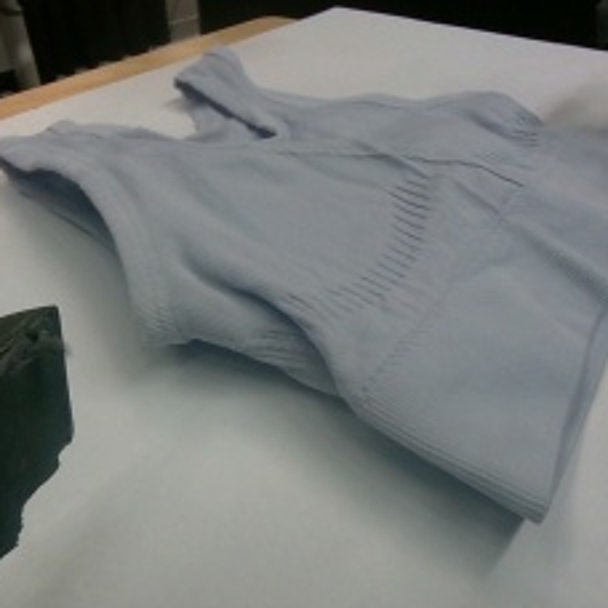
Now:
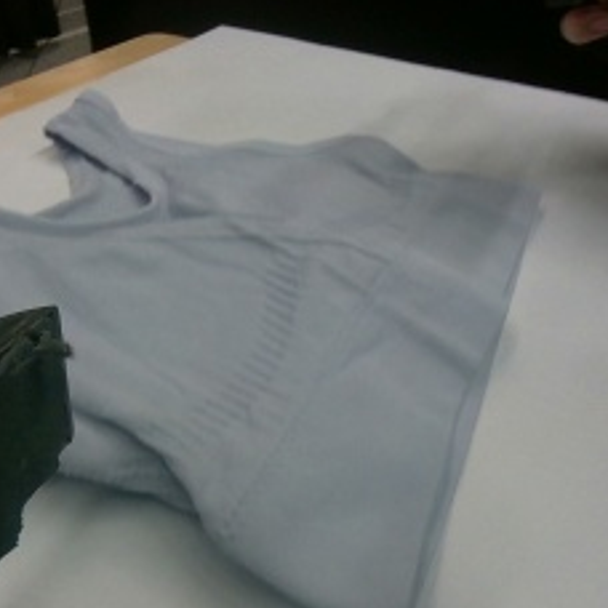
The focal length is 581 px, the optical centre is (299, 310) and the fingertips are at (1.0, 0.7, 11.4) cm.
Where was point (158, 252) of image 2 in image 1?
[290, 164]
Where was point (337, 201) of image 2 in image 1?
[461, 141]
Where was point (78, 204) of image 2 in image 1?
[207, 137]
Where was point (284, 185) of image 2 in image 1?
[405, 128]
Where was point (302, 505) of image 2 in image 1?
[438, 383]
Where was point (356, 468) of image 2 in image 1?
[490, 361]
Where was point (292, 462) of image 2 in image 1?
[427, 344]
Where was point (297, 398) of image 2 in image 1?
[430, 294]
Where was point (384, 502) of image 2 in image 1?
[520, 395]
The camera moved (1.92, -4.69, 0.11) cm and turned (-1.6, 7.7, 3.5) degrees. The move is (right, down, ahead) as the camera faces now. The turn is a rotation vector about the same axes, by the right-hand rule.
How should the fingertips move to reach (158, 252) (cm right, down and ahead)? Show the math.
In image 1: (290, 164)
Lens distortion: small
With the camera's turn undone = (290, 164) rotated by (1.6, -7.7, -3.5) degrees = (201, 148)
Parallax in y = 148 - 252 = -104 px
Pixels from centre = 148 - 310 = -162 px
Depth = (focal length * move down - pixels from centre * move ahead) / parallax = (581 * (-4.69) - (-162) * 0.11) / (-104) = (-2724.89 - (-17.82)) / (-104) = -2707.07 / (-104) = 26.0 cm
Right of the camera = (x - centre x) * depth / focal length = (158 - 299) * 26.0 / 581 = -6.3 cm
Down from the camera = (y - centre y) * depth / focal length = (252 - 310) * 26.0 / 581 = -2.6 cm
Offset = (right, down, depth) - fingertips = (-6.3, -2.6, 26.0) - (1.0, 0.7, 11.4) = (-7.3, -3.3, 14.6) cm
Between the fingers? no
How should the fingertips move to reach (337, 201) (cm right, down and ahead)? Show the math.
In image 1: (461, 141)
Lens distortion: small
With the camera's turn undone = (461, 141) rotated by (1.6, -7.7, -3.5) degrees = (370, 121)
Parallax in y = 121 - 201 = -80 px
Pixels from centre = 121 - 310 = -189 px
Depth = (focal length * move down - pixels from centre * move ahead) / parallax = (581 * (-4.69) - (-189) * 0.11) / (-80) = (-2724.89 - (-20.79)) / (-80) = -2704.1 / (-80) = 33.8 cm
Right of the camera = (x - centre x) * depth / focal length = (337 - 299) * 33.8 / 581 = 2.2 cm
Down from the camera = (y - centre y) * depth / focal length = (201 - 310) * 33.8 / 581 = -6.3 cm
Offset = (right, down, depth) - fingertips = (2.2, -6.3, 33.8) - (1.0, 0.7, 11.4) = (1.2, -7.0, 22.4) cm
Between the fingers? no
